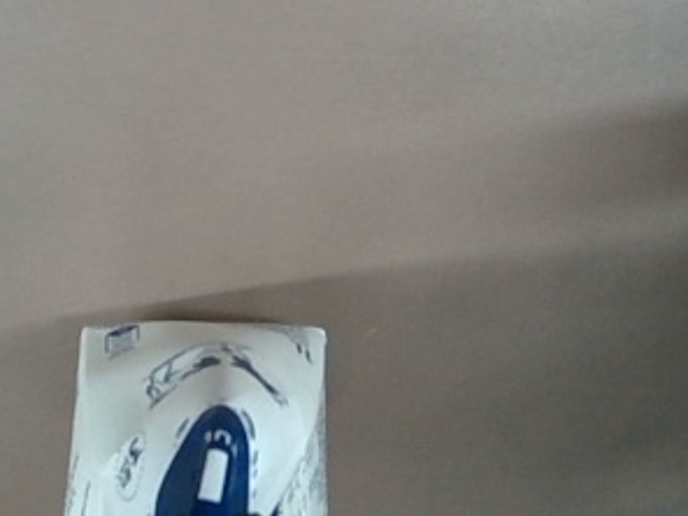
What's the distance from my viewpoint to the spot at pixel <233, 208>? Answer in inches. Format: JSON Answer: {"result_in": 11.7}
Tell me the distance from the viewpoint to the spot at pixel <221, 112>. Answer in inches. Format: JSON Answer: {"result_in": 11.4}
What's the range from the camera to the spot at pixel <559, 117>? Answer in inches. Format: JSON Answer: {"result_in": 11.9}
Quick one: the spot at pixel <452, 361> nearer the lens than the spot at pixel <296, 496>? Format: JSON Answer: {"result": false}
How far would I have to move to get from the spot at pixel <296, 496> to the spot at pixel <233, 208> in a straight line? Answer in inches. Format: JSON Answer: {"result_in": 5.2}
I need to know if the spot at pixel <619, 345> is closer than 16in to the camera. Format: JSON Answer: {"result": true}
